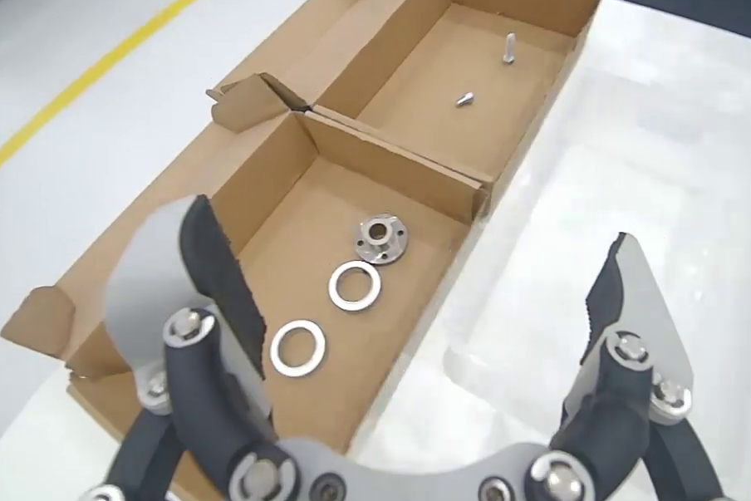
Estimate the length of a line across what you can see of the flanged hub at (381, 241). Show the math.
Physical size ≈ 5.1 cm
Opposite edges: (381, 213), (381, 265)
Size in the image = 265 - 213 = 52 px
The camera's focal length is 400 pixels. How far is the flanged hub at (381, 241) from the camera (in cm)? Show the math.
Depth = focal length × physical size / size in the image = 400 × 5.1 / 52 = 39.2 cm
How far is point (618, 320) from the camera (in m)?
0.09
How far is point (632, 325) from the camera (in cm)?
8.9
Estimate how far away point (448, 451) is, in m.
0.32
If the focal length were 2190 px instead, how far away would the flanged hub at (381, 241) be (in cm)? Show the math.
Depth = focal length × physical size / size in the image = 2190 × 5.1 / 52 = 214.8 cm
